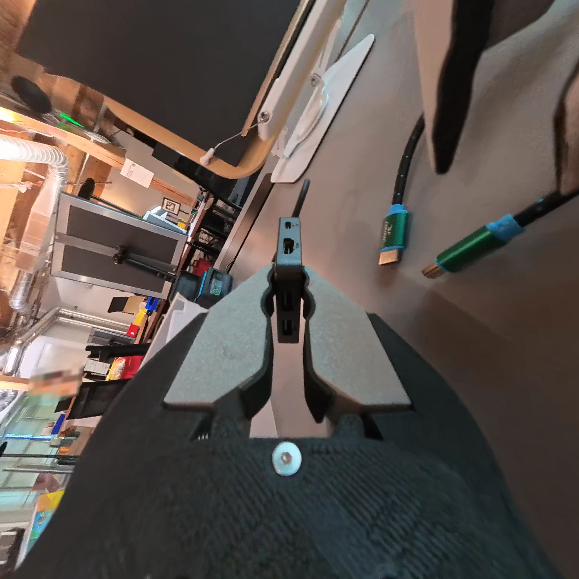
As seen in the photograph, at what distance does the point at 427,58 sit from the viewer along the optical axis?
90 mm

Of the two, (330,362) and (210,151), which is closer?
(330,362)

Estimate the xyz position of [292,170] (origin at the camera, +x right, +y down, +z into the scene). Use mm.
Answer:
(4, -202, 412)

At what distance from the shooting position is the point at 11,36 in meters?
3.147

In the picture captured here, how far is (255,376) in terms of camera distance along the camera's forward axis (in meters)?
0.071

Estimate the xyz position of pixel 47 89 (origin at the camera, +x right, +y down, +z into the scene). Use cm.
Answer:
(-415.1, -342.8, 416.1)

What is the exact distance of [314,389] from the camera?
0.236ft

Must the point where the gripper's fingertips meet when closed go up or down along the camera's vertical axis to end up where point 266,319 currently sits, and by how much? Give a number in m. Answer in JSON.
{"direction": "down", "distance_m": 0.026}

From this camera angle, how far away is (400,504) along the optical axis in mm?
44

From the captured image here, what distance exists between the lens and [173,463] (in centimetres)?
4.9

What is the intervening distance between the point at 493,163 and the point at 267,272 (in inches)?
5.57

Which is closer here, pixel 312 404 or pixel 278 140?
pixel 312 404

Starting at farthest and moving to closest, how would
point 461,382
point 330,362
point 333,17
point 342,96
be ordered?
1. point 342,96
2. point 333,17
3. point 461,382
4. point 330,362

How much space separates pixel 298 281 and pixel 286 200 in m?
0.306

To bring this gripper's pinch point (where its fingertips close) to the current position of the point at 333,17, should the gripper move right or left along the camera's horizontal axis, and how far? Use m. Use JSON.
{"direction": "right", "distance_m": 0.049}

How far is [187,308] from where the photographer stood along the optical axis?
0.244 metres

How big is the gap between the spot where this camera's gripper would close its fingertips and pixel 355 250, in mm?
80

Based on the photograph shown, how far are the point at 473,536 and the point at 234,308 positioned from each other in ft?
0.279

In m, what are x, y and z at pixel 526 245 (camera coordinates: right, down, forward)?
(0.107, -0.020, 0.110)

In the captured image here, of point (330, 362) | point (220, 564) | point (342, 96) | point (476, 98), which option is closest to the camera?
point (220, 564)

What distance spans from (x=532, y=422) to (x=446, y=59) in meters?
0.133

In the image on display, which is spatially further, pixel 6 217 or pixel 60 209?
pixel 6 217

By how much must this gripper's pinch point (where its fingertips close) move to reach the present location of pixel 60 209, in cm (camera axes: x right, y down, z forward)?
(-58.3, -19.0, 46.7)

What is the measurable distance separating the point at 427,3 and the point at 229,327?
131 mm

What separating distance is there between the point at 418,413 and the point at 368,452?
20 mm

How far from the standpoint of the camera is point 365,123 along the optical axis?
0.273m

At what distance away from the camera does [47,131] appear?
317.0 centimetres
